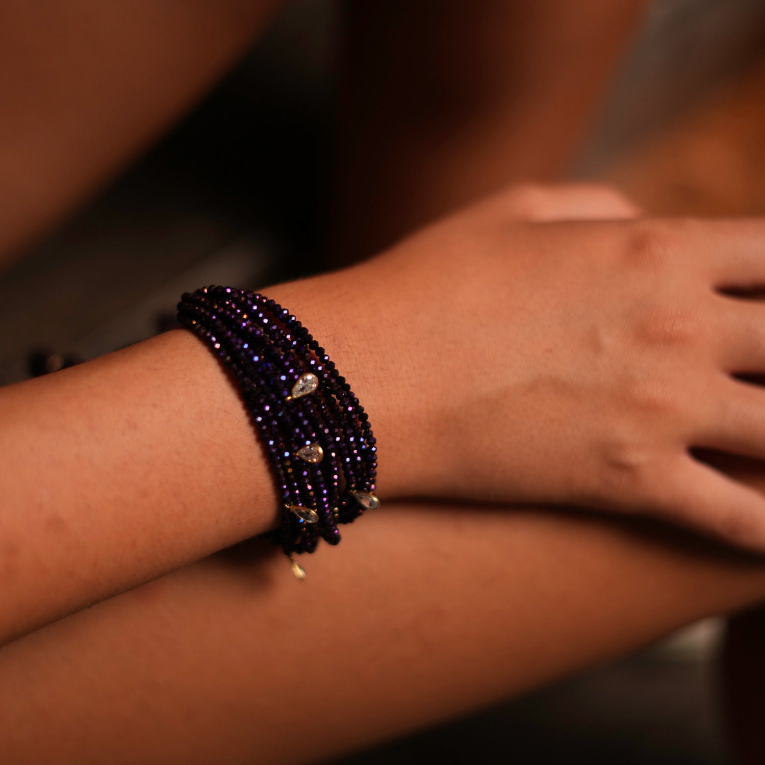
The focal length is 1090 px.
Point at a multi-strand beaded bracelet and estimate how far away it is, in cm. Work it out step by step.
Pixel: (293, 412)
Opposite edges: (229, 288), (346, 523)
Span in pixels = sqrt((346 - 229)^2 + (523 - 288)^2) = 263 px
Actual span: about 6.0 cm
Distance = focal length * actual span / span in pixels = 1090 * 6.0 / 263 = 24.9 cm
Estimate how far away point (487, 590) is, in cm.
27.9
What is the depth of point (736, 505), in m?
0.275
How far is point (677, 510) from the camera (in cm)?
27.5
